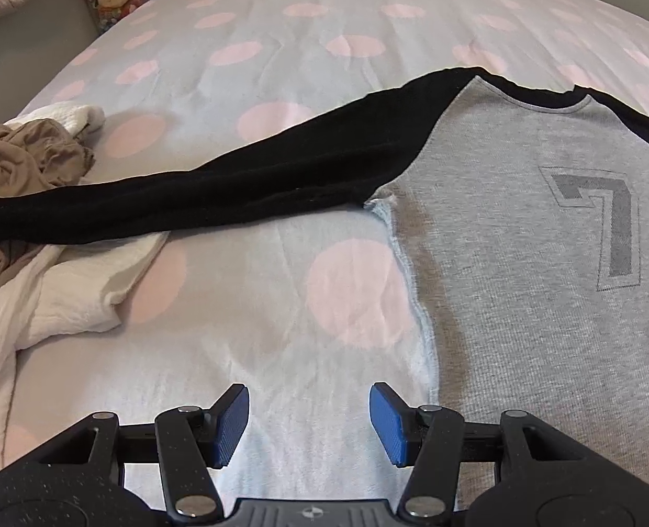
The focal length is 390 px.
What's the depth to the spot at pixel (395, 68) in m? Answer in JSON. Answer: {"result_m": 0.378}
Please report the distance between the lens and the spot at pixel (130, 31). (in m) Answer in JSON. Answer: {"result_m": 0.615}
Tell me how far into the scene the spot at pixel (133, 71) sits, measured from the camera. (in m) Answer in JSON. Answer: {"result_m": 0.459}
